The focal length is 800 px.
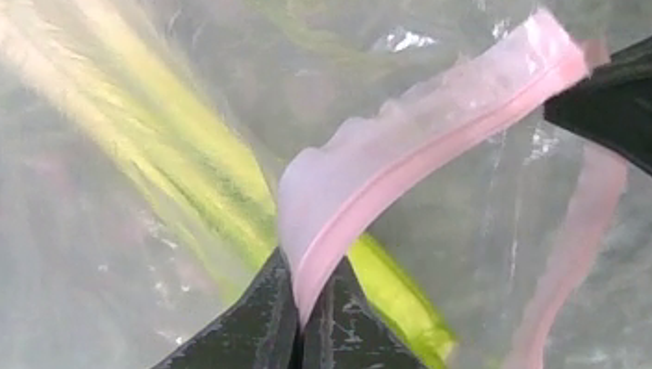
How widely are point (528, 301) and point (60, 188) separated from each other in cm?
22.8

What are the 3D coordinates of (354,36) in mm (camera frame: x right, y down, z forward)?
(14, -72, 385)

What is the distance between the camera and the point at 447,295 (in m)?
0.39

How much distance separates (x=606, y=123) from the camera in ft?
0.84

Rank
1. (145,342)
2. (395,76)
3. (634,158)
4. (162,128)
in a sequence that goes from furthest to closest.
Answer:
(395,76)
(145,342)
(162,128)
(634,158)

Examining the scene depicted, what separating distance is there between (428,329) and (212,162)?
12.0 cm

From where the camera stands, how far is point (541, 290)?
0.39 meters

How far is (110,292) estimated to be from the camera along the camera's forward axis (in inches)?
13.79

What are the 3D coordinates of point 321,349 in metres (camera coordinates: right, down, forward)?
(0.000, 0.019, 0.093)

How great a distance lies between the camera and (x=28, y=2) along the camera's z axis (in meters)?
0.35

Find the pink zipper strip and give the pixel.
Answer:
(401, 130)

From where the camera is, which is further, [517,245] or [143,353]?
[517,245]

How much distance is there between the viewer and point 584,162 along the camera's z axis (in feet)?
1.30

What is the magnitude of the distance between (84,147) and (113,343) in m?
0.09

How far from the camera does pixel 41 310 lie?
1.182 ft

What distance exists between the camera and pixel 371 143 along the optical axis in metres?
0.13

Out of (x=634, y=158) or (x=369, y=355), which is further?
(x=634, y=158)

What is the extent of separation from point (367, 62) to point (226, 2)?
0.07 metres
